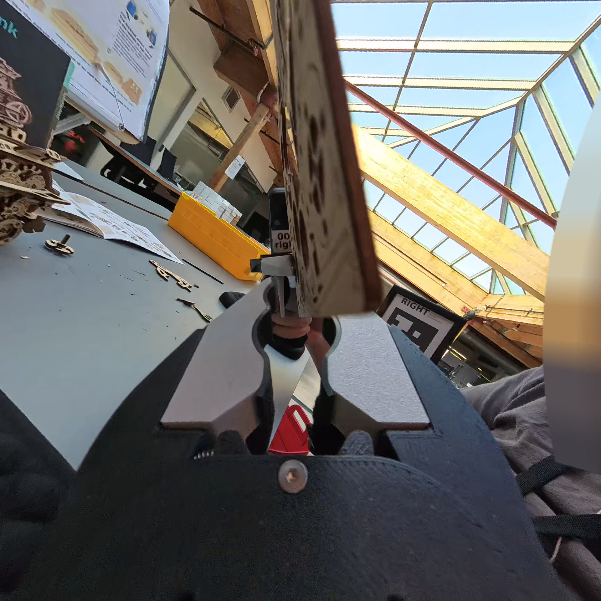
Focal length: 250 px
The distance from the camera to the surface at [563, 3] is 139.7 inches.
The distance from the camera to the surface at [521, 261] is 165.0 inches.
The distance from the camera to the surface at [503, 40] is 163.6 inches.
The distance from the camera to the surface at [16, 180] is 7.4 inches.
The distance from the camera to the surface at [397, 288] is 35.0 inches.
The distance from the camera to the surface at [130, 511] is 1.8 inches.
